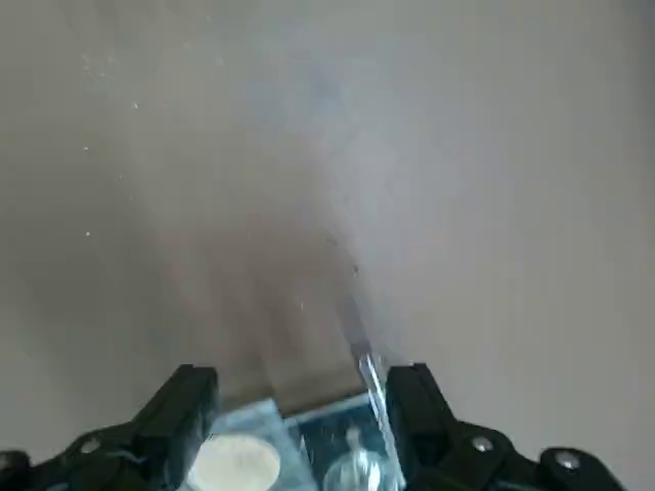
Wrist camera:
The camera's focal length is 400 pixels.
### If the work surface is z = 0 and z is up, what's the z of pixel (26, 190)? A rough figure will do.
It's 0 centimeters up.

